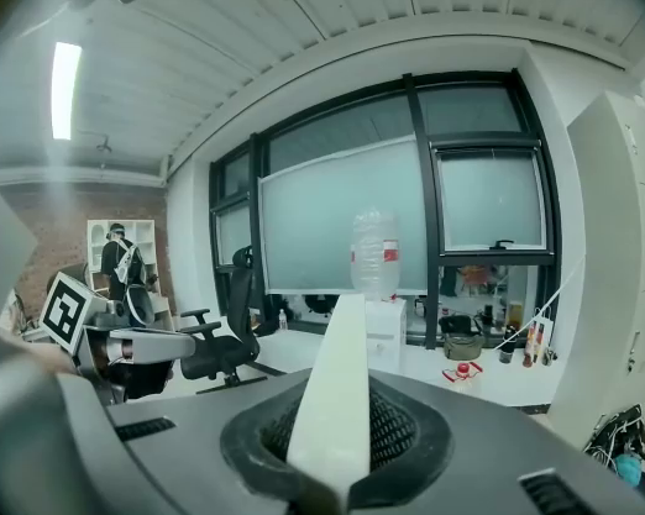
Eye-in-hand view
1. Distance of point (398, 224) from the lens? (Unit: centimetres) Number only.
86.3
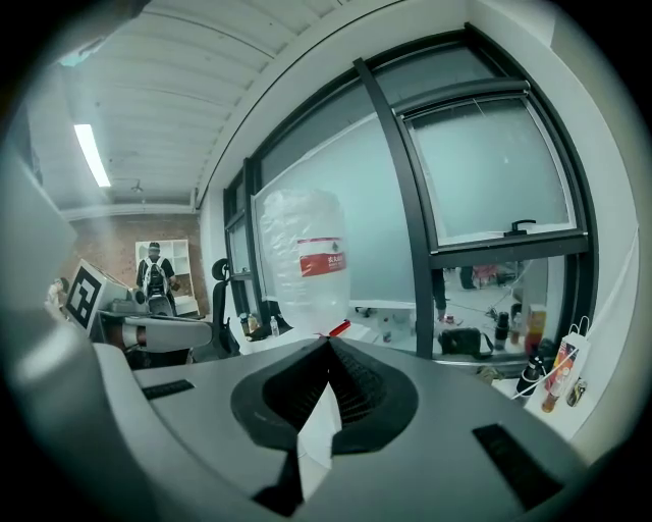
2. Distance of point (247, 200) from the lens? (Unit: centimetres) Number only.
169.4
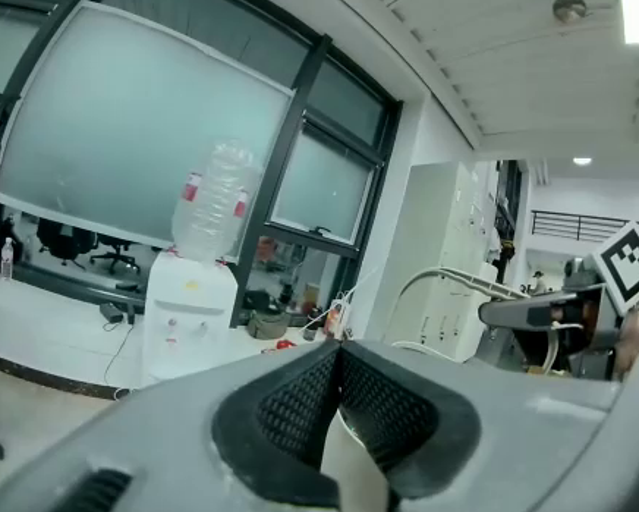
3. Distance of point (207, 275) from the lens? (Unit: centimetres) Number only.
75.8
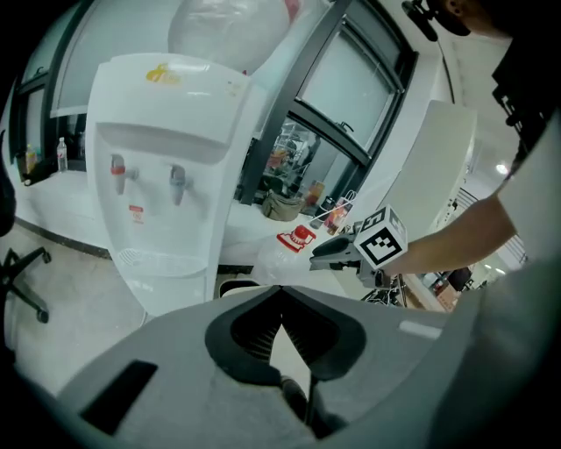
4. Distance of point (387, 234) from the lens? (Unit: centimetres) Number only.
17.1
